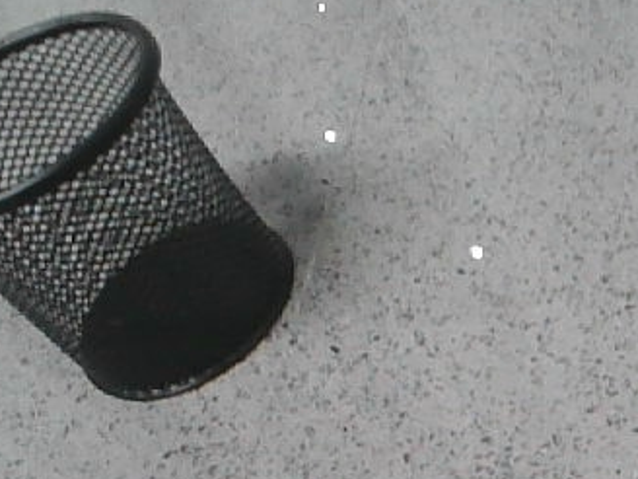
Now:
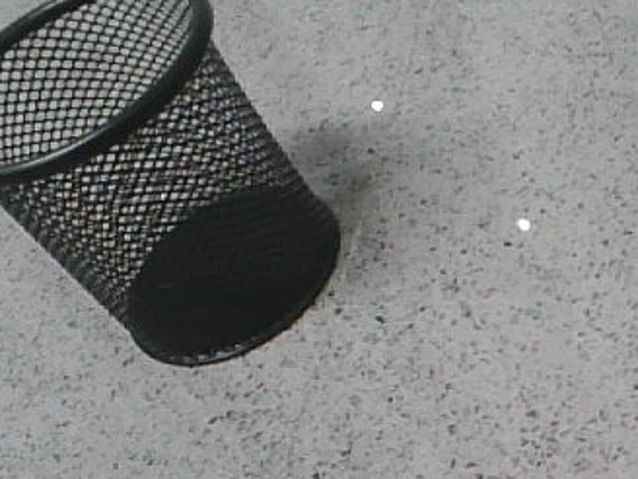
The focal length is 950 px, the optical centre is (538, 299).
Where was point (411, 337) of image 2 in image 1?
[365, 366]
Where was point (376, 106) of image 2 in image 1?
[329, 137]
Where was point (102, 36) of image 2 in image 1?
[50, 75]
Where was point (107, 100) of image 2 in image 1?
[57, 138]
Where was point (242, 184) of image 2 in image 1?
[193, 218]
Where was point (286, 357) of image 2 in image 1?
[241, 389]
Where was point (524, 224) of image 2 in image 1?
[476, 252]
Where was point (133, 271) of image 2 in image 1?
[84, 308]
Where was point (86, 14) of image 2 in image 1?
[33, 54]
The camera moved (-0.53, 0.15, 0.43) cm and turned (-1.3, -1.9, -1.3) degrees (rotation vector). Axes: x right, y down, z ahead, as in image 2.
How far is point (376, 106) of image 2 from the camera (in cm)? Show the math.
In image 1: (329, 137)
Lens distortion: small
Corrected for the turn = (329, 137) rotated by (1.3, 1.9, 1.3) degrees = (365, 112)
Parallax in x = 365 − 376 = -11 px
Pixels from centre = 365 − 538 = -173 px
Depth = (focal length × move right − pixels from centre × move ahead) / parallax = (950 × (-0.53) − (-173) × 0.43) / (-11) = (-503.5 − (-74.39)) / (-11) = -429.11 / (-11) = 39.0 cm
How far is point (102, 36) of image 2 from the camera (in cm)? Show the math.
In image 1: (50, 75)
Lens distortion: small
Corrected for the turn = (50, 75) rotated by (1.3, 1.9, 1.3) degrees = (92, 45)
Parallax in x = 92 − 102 = -10 px
Pixels from centre = 92 − 538 = -446 px
Depth = (focal length × move right − pixels from centre × move ahead) / parallax = (950 × (-0.53) − (-446) × 0.43) / (-10) = (-503.5 − (-191.78)) / (-10) = -311.72 / (-10) = 31.2 cm
